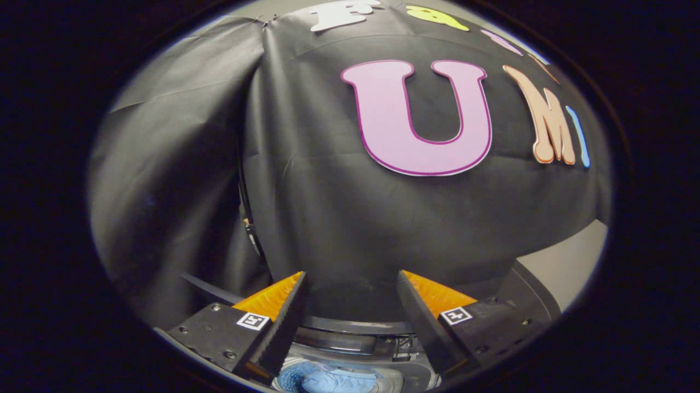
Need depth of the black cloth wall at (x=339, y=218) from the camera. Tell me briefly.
36.4 cm.
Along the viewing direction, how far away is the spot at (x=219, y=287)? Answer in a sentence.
I'd say 25.6 cm.
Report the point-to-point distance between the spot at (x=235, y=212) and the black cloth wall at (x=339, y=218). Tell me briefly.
Around 22.8 cm, point to point.
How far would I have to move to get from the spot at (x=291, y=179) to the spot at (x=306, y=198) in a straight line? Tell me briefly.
Around 5.5 cm.
